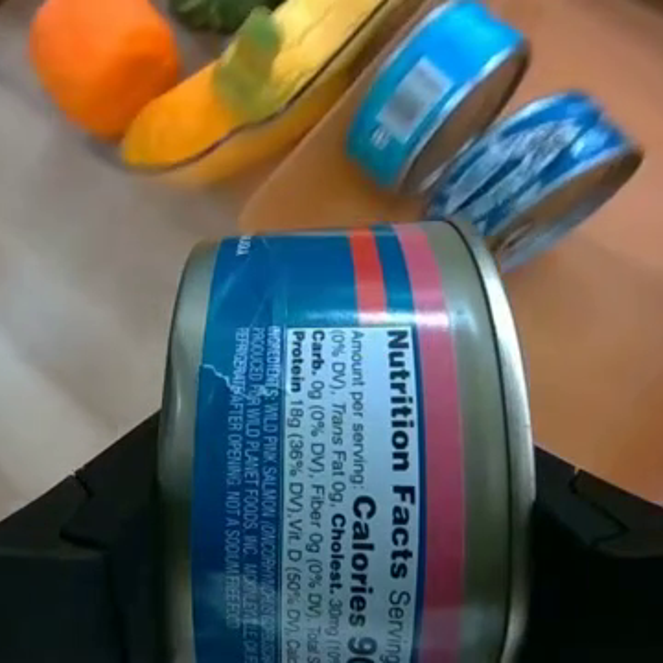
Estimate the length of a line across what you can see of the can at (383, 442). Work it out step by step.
True size ≈ 4.4 cm
Edge pixels: (161, 442), (529, 442)
Apparent size = 529 − 161 = 368 px
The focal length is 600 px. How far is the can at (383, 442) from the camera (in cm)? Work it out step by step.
Depth = focal length × true size / apparent size = 600 × 4.4 / 368 = 7.2 cm
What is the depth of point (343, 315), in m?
0.077
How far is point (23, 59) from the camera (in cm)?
36.7
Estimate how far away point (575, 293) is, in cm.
28.4
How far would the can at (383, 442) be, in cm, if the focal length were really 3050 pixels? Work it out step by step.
Depth = focal length × true size / apparent size = 3050 × 4.4 / 368 = 36.5 cm
